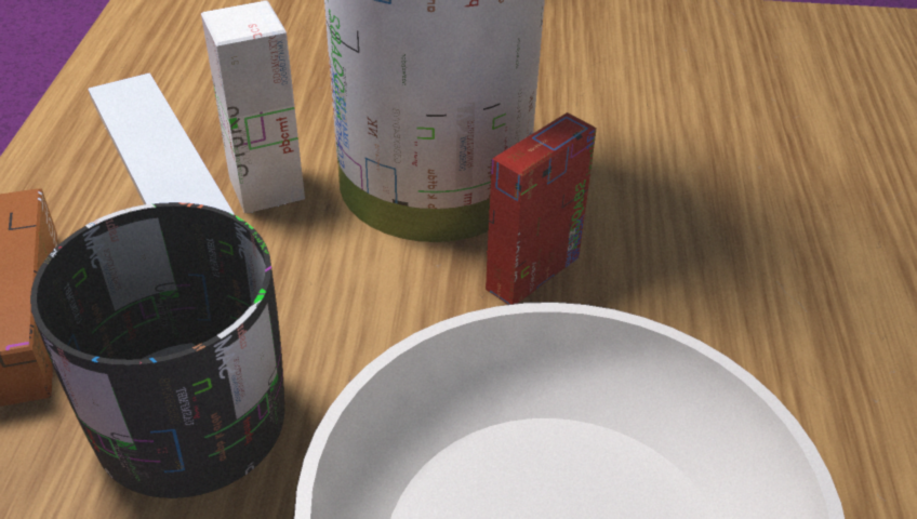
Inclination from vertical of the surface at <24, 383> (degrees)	0°
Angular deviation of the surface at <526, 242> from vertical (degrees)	0°
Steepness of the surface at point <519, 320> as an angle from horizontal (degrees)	86°
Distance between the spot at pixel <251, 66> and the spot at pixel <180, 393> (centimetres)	12.1 centimeters
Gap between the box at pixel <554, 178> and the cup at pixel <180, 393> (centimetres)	7.1 centimeters
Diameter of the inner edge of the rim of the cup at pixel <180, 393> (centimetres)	5.5 centimeters
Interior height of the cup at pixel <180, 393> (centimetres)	5.2 centimeters
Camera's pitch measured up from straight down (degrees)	47°
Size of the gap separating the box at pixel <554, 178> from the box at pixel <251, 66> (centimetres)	7.8 centimeters
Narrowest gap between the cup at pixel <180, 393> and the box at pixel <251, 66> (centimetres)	6.1 centimeters
